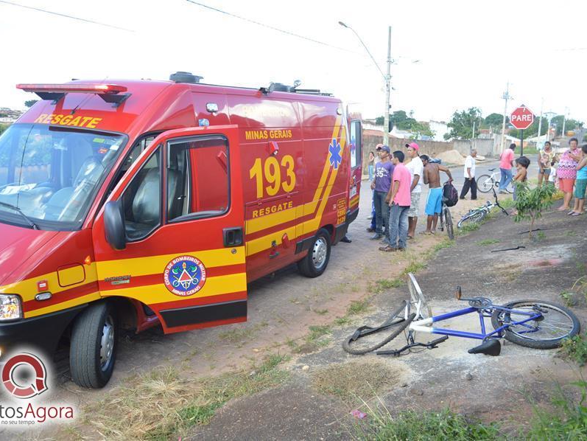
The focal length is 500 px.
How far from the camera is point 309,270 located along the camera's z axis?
26.1 feet

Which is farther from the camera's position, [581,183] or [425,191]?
[425,191]

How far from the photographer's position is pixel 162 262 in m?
4.49

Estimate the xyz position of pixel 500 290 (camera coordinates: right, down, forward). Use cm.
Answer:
(259, 88, 624)

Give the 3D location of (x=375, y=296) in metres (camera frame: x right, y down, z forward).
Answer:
(1.18, 1.08, 7.13)

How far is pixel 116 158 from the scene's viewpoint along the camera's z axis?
448cm

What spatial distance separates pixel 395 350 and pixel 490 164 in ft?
125

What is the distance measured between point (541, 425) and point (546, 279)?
3774mm

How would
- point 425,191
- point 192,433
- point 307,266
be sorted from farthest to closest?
point 425,191
point 307,266
point 192,433

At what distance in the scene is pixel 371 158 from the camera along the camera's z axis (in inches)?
537

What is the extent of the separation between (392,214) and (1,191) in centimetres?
657

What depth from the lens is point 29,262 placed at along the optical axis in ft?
12.6

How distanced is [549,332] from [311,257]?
401cm

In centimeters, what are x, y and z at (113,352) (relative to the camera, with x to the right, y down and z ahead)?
(-166, 122, 462)

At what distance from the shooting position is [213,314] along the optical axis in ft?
15.7

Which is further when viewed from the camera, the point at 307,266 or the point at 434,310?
the point at 307,266

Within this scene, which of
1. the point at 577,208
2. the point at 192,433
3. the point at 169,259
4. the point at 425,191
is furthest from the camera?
the point at 425,191

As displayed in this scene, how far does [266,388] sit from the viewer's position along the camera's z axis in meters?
4.27

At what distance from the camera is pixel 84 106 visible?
4970 millimetres

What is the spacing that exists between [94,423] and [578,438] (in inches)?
131

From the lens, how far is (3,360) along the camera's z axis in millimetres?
3859

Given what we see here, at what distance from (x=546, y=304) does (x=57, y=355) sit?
4.78 m

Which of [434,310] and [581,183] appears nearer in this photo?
[434,310]
